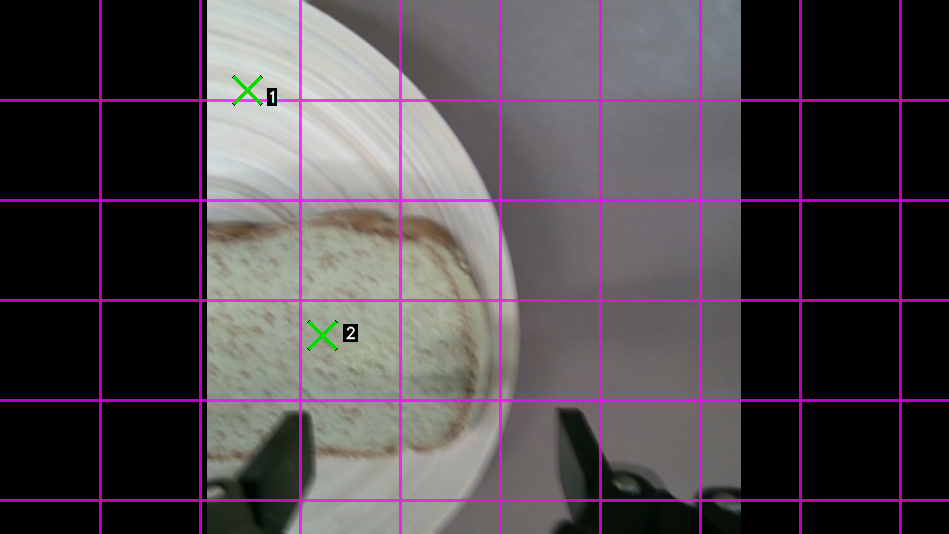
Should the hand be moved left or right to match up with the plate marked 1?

Left.

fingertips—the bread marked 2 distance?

6.4 cm.

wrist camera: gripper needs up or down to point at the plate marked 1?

Up.

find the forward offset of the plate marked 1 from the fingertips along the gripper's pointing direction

5.1 cm.

